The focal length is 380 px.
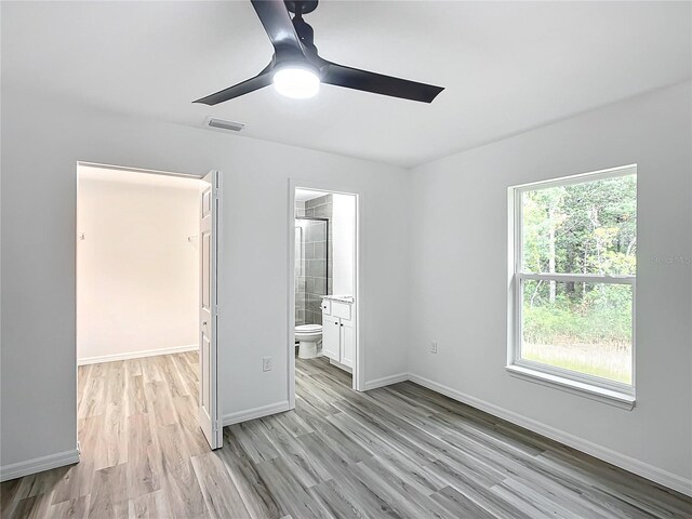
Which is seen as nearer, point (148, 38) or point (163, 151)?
point (148, 38)

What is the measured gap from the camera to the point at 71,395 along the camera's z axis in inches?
101

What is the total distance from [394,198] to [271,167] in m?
1.46

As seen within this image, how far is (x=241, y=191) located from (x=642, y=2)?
109 inches

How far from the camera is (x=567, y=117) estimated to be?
2.79 meters

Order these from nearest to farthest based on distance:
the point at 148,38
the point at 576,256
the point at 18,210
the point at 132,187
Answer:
1. the point at 148,38
2. the point at 18,210
3. the point at 576,256
4. the point at 132,187

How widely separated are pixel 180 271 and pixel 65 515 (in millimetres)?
3975

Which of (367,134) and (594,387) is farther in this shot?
(367,134)

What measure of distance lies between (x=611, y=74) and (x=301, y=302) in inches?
198

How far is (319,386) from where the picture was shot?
412 centimetres

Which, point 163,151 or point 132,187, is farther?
point 132,187

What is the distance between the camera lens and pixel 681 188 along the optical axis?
2.28 metres

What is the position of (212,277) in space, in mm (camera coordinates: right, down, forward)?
(-963, 129, 2729)

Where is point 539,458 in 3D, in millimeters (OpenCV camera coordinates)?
(1350, 1395, 2645)

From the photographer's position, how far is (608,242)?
8.88 feet

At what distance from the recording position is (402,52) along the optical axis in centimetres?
195

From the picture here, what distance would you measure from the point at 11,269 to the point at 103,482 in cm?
146

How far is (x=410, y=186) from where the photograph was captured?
170 inches

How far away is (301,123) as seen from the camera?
296cm

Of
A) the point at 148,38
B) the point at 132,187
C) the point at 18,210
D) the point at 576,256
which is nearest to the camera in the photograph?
the point at 148,38

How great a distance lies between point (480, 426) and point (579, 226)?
1.79 m

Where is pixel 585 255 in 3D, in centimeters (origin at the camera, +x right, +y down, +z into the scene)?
(180, -3, 284)

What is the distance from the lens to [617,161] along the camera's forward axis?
2570 millimetres
